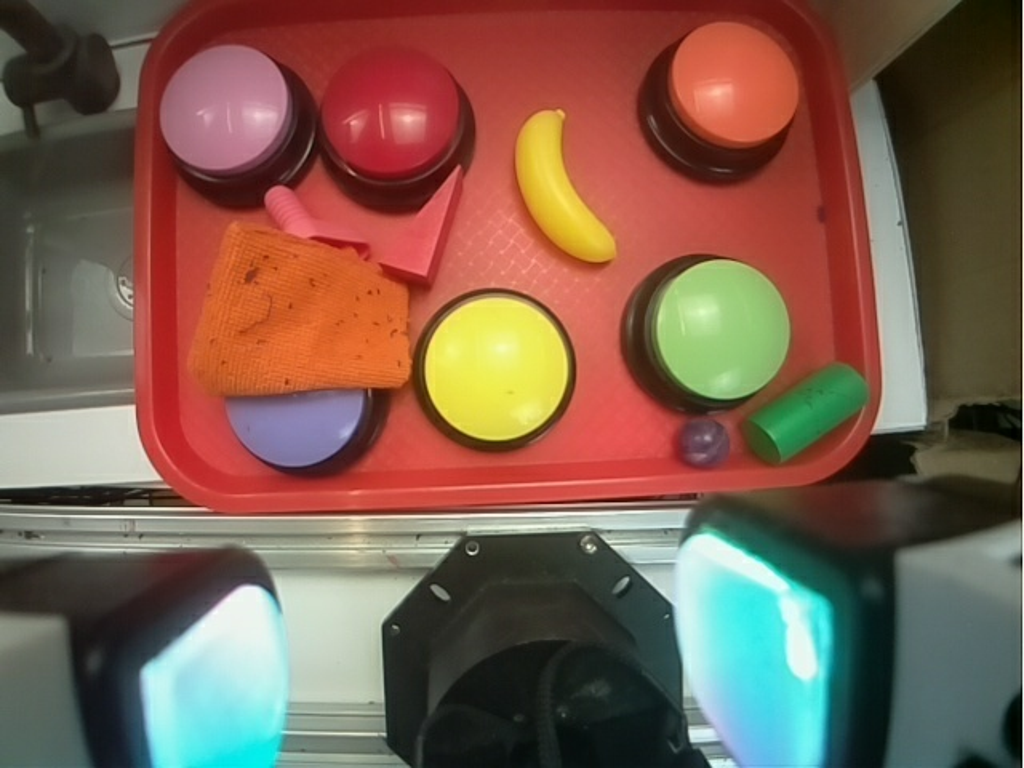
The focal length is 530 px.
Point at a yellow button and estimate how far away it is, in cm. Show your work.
Location: (493, 365)
Endpoints: (437, 426), (549, 314)
Size in pixels = sqrt((549 - 437)^2 + (426 - 314)^2) = 158 px
Physical size: about 8.0 cm
Distance = focal length * physical size / size in pixels = 530 * 8.0 / 158 = 26.8 cm
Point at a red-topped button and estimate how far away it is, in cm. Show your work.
Location: (394, 108)
Endpoints: (321, 107), (463, 128)
Size in pixels = sqrt((463 - 321)^2 + (128 - 107)^2) = 144 px
Physical size: about 7.4 cm
Distance = focal length * physical size / size in pixels = 530 * 7.4 / 144 = 27.2 cm
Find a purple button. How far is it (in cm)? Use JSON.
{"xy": [296, 429], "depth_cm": 26.3}
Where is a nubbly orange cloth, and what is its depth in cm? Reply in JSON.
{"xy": [300, 316], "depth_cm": 23.3}
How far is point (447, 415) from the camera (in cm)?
26.3
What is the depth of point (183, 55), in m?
0.296
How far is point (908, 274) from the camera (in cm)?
30.1
